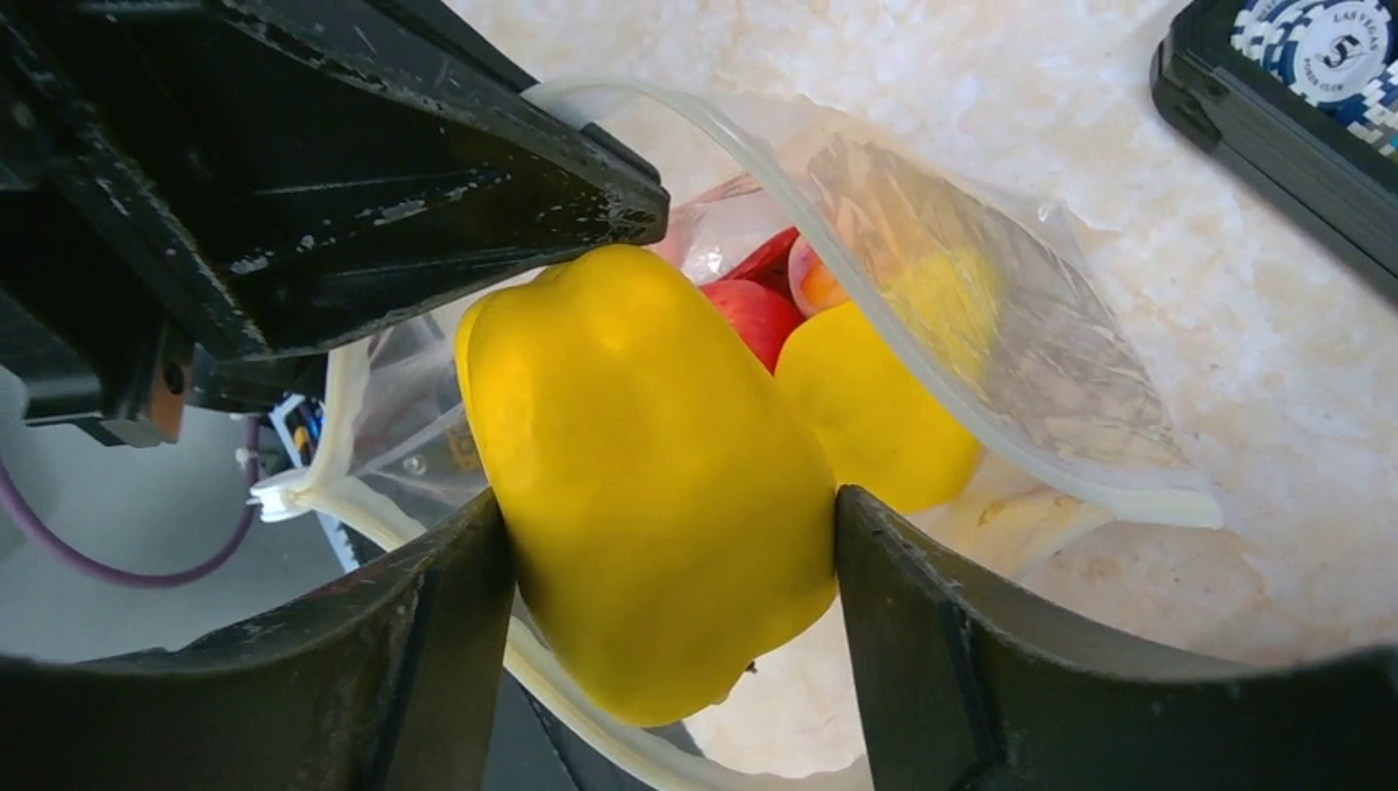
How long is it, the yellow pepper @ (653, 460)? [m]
Around 0.085m long.

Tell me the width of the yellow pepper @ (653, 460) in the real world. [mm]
Somewhere near 57mm.

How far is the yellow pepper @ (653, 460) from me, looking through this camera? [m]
Approximately 0.127m.

